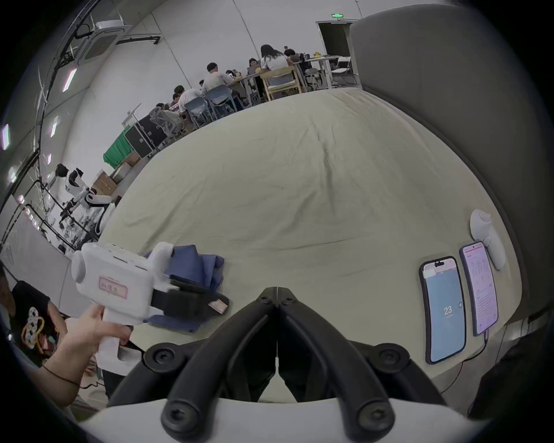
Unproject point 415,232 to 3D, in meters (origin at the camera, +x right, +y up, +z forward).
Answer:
(0.245, -0.018, 0.223)

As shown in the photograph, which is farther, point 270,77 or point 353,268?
point 270,77

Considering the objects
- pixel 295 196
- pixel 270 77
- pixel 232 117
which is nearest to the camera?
pixel 295 196

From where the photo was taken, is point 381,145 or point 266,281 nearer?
point 266,281

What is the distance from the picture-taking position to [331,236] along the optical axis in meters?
0.273

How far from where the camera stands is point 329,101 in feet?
2.289

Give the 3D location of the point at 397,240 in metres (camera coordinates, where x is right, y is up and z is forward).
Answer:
(0.204, -0.031, 0.229)

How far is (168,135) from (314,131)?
4.068 metres

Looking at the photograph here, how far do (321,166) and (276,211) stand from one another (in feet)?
0.547

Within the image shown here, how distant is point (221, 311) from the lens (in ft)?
0.760

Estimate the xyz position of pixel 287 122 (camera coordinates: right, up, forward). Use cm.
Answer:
(4.5, 43.0, 62.8)

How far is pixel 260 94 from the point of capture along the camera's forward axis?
3352 millimetres

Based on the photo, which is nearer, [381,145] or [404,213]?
[404,213]

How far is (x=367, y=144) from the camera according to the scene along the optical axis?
39.3 centimetres

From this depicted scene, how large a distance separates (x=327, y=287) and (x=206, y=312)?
19.0 cm

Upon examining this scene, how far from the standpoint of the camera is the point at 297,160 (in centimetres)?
43.2

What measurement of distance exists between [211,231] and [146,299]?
23.1 cm

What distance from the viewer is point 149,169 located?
1051mm

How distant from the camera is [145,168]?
1.190 metres

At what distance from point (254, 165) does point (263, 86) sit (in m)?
4.198

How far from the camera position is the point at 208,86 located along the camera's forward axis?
2.087 metres

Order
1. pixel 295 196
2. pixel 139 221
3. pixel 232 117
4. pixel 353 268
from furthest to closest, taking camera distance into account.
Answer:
pixel 232 117, pixel 139 221, pixel 295 196, pixel 353 268

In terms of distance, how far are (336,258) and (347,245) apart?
0.028 metres
